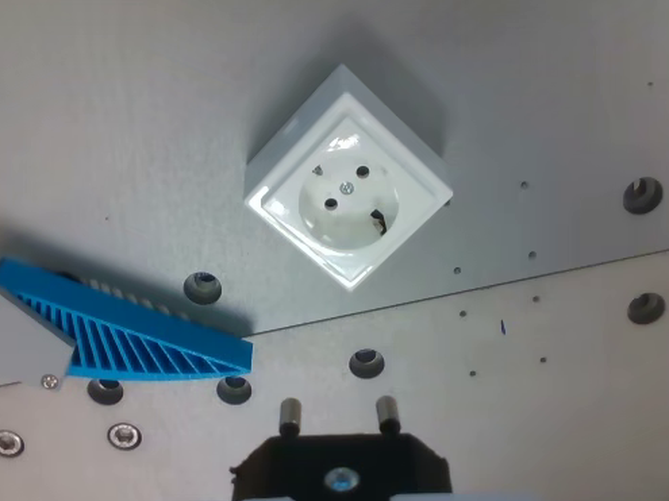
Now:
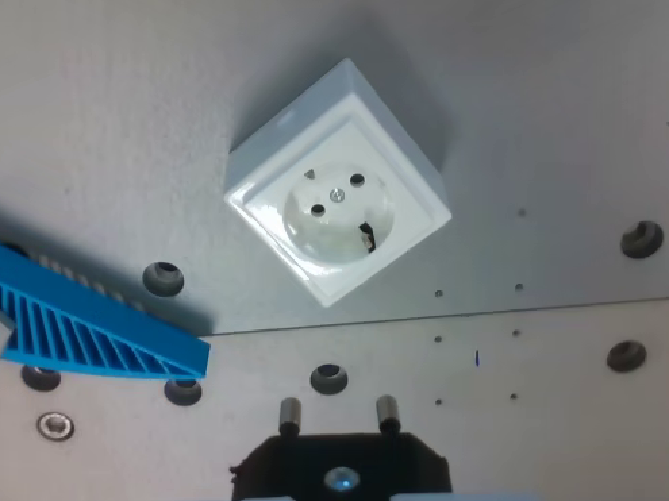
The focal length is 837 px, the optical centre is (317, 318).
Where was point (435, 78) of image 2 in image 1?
[424, 71]
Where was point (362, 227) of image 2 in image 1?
[373, 214]
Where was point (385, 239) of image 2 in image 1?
[394, 222]
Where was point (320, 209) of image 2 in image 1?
[333, 203]
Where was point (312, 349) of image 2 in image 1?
[347, 336]
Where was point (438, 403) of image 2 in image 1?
[472, 374]
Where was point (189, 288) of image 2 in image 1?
[227, 293]
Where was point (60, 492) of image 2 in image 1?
[134, 498]
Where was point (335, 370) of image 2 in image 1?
[372, 355]
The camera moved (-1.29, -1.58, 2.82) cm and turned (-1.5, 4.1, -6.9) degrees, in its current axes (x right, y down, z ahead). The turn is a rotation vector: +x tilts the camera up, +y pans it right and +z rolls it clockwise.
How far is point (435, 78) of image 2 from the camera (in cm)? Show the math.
Match in image 1: (424, 71)
Lens distortion: small
With the camera's turn undone = (424, 71) rotated by (1.5, -4.1, 6.9) degrees = (394, 60)
Parallax in x = 394 − 435 = -41 px
Pixels from centre = 394 − 317 = 77 px
Depth = (focal length × move right − pixels from centre × move ahead) ÷ parallax = (837 × (-1.29) − 77 × 2.82) ÷ (-41) = (-1079.73 − 217.14) ÷ (-41) = -1296.87 ÷ (-41) = 31.6 cm
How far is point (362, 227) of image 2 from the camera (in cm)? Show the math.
Match in image 1: (373, 214)
Lens distortion: small
With the camera's turn undone = (373, 214) rotated by (1.5, -4.1, 6.9) degrees = (327, 196)
Parallax in x = 327 − 362 = -35 px
Pixels from centre = 327 − 317 = 10 px
Depth = (focal length × move right − pixels from centre × move ahead) ÷ parallax = (837 × (-1.29) − 10 × 2.82) ÷ (-35) = (-1079.73 − 28.2) ÷ (-35) = -1107.93 ÷ (-35) = 31.7 cm
